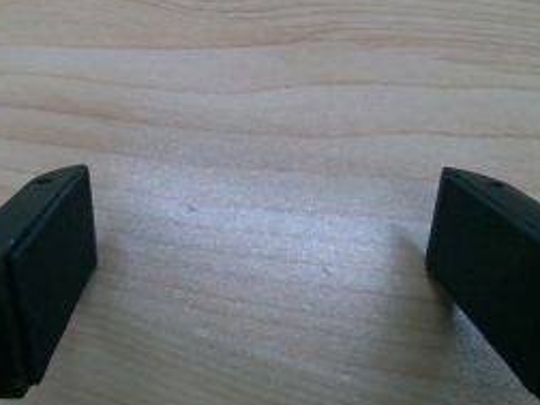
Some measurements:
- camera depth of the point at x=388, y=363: 9.6 cm
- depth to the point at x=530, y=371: 7.2 cm
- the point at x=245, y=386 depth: 9.1 cm
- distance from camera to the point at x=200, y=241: 10.3 cm
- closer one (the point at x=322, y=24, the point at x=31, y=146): the point at x=31, y=146
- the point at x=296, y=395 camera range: 9.1 cm
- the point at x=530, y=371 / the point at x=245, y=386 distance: 4.8 cm
